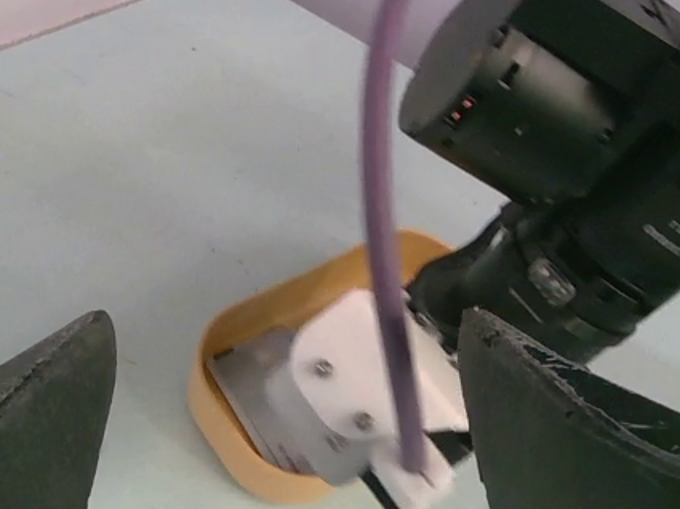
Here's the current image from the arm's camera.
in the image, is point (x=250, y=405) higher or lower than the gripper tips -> lower
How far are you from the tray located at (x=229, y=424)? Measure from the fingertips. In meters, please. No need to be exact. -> 0.20 meters
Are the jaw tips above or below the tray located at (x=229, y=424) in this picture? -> above
